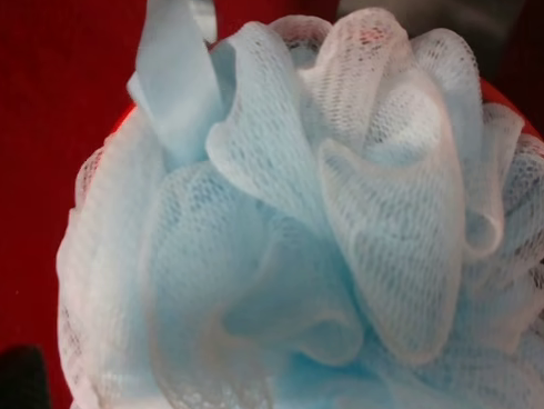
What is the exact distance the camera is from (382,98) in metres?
0.14

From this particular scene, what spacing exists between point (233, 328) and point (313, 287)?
17 mm

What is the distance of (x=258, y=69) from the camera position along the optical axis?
128 mm

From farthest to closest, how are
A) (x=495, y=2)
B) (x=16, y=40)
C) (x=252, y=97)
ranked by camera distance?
(x=16, y=40) > (x=495, y=2) > (x=252, y=97)

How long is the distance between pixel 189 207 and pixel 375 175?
0.04 meters

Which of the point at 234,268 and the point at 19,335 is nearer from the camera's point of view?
the point at 234,268

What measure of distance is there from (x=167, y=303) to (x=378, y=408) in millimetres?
46

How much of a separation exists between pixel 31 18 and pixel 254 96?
180 mm

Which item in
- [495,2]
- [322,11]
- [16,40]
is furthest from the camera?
[16,40]

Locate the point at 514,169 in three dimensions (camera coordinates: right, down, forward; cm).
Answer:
(5.4, -0.8, 14.8)

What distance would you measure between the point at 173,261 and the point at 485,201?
0.07 meters

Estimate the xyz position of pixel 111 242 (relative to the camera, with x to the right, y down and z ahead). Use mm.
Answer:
(-32, 8, 136)

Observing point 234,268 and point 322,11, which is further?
point 322,11

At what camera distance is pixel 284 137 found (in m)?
0.13

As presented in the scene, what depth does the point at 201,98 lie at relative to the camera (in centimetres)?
13.3

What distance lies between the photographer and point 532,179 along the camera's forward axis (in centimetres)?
14.8

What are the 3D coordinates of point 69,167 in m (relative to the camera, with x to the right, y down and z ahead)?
(-0.082, -0.015, 0.279)

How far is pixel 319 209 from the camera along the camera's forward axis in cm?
13.0

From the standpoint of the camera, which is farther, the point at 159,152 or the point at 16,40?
the point at 16,40

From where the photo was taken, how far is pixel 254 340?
0.429 ft

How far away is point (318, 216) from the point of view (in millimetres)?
130

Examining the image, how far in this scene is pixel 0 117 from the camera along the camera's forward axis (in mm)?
282
